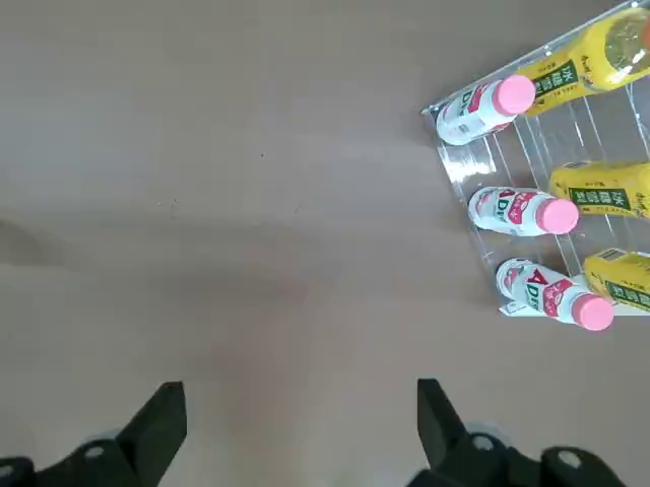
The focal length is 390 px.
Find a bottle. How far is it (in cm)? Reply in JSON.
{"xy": [524, 281], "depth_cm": 55.0}
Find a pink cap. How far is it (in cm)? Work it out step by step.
Location: (513, 96)
Edge pixels: (499, 85), (530, 106)
Size in pixels = √((530 - 499)² + (106 - 85)²) = 37 px
Physical size ≈ 4.0 cm
Distance from the camera = focal length × physical size / size in pixels = 390 × 4.0 / 37 = 42.2 cm
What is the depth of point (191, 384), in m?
0.66
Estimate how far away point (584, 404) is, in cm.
66.8
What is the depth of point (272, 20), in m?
0.58
